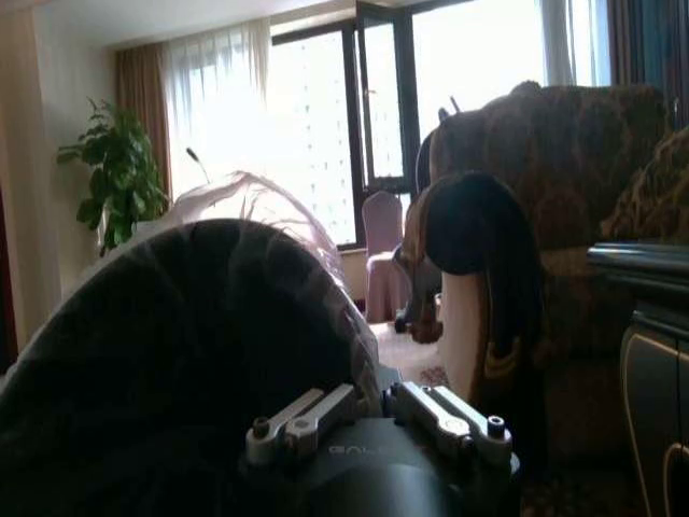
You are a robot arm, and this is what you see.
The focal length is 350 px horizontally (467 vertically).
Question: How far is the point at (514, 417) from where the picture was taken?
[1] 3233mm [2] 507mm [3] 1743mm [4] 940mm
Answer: 4

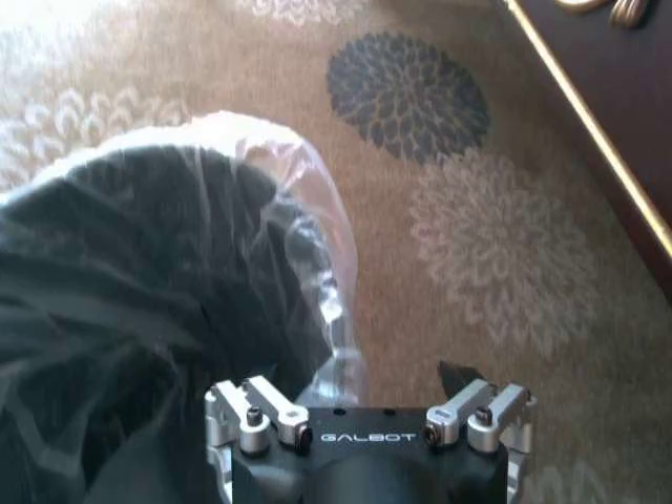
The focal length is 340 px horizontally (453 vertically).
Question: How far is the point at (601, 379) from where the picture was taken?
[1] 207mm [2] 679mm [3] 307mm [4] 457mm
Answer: 4

